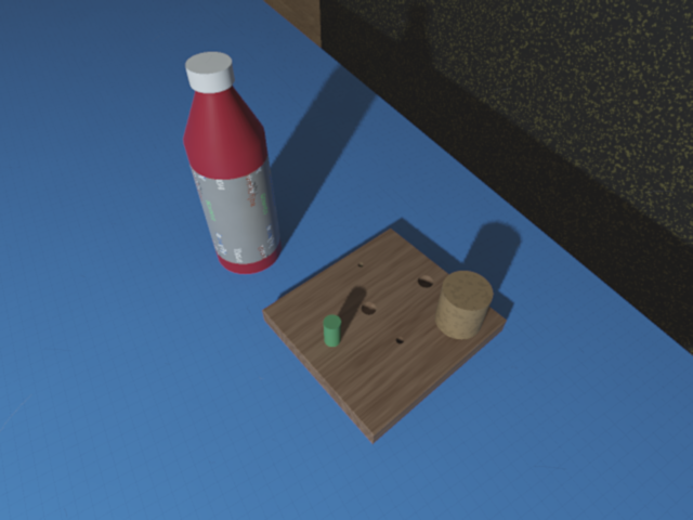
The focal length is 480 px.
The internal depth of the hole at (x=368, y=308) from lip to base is 0.2 inches.
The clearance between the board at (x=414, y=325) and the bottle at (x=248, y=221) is 1.8 inches.
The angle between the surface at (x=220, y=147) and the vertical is 25 degrees.
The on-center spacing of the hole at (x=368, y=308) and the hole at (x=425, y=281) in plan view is 2.3 inches.
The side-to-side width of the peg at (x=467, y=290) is 1.5 inches.
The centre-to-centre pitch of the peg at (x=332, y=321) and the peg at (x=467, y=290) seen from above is 4.0 inches.
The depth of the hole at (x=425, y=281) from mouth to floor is 0.4 inches.
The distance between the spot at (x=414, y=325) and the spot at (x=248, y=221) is 6.2 inches.
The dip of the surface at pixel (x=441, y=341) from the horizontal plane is 0 degrees.
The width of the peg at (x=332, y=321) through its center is 0.5 inches.
